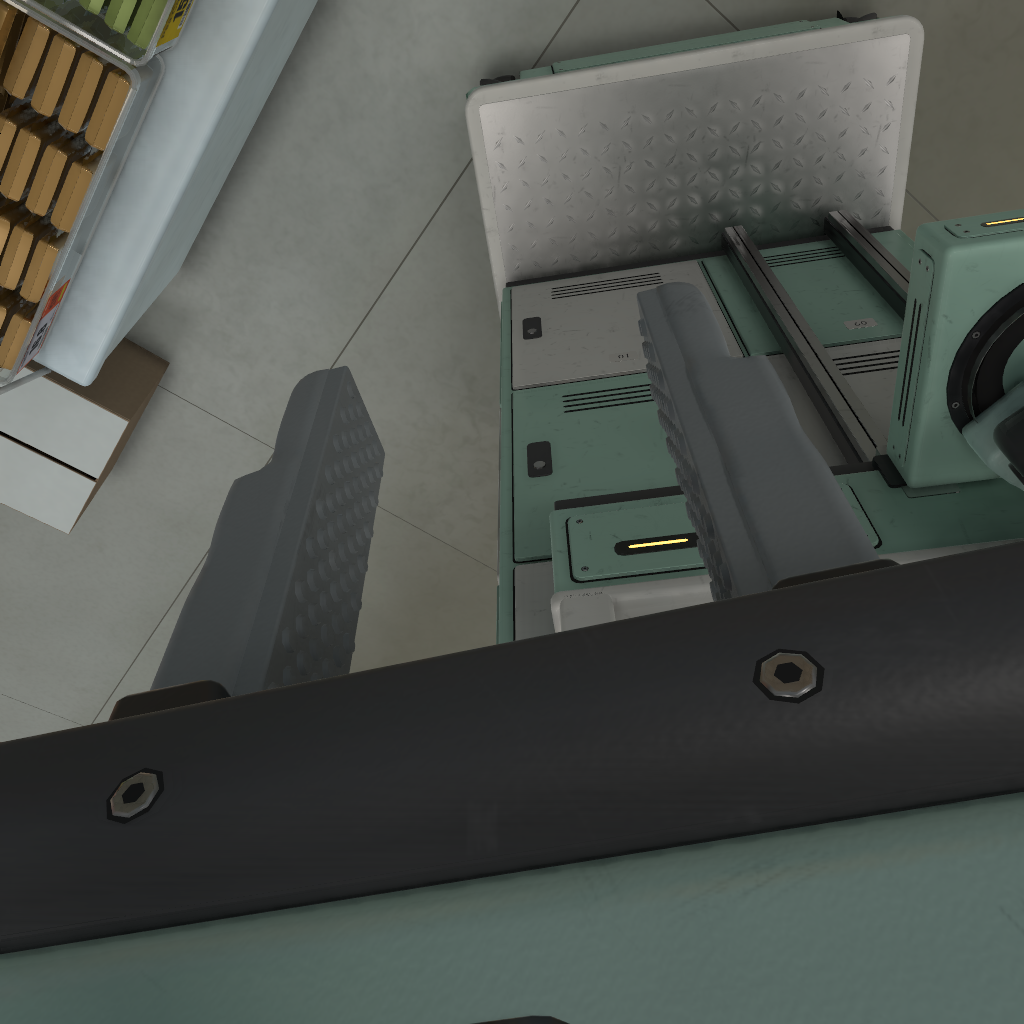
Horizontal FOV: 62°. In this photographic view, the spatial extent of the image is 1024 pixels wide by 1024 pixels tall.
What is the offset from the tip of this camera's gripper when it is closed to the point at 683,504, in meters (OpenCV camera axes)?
(0.130, 0.018, 0.482)

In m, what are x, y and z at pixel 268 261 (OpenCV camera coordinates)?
(-0.395, -0.406, 1.369)

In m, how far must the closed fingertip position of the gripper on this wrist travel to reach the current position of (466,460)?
1.456

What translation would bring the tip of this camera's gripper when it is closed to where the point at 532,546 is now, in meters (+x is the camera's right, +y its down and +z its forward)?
(0.019, 0.054, 0.571)

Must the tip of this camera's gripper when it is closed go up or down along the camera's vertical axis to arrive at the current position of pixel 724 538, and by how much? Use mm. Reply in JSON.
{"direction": "down", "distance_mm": 27}

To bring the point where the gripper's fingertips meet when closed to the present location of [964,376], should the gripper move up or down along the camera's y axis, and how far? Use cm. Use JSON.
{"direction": "up", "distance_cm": 6.5}

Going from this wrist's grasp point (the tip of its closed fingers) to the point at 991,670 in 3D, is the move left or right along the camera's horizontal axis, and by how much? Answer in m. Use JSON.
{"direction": "right", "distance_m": 0.033}

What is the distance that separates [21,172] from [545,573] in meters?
0.652

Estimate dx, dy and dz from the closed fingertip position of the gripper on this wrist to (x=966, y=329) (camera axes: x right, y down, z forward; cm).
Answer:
(29.0, -9.2, 38.4)

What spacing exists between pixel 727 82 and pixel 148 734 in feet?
3.888

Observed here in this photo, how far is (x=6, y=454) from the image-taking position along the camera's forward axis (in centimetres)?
135.3

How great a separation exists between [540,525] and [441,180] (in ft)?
2.523

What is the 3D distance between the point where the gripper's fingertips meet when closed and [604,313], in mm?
955

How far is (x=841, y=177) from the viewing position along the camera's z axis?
3.738ft

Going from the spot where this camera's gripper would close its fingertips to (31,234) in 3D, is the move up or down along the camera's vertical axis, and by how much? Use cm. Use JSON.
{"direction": "up", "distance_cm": 26.1}

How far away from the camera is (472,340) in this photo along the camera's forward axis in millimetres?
1454

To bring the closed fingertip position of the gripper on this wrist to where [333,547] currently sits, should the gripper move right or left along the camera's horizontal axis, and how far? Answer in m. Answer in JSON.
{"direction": "left", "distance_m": 0.024}

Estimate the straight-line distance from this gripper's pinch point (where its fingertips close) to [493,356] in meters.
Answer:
1.345

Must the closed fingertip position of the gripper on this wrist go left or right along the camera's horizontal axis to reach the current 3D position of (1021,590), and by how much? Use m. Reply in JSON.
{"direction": "right", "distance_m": 0.038}

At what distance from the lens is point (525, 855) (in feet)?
0.176
